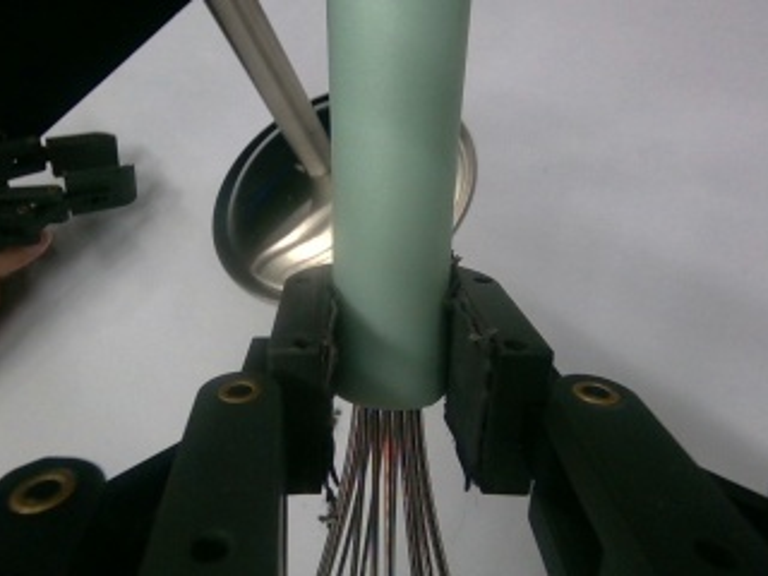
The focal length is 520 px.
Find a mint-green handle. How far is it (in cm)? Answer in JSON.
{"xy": [397, 39], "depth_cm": 8.0}
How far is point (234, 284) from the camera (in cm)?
27.6
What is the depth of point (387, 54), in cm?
8.1
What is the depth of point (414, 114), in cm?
8.3
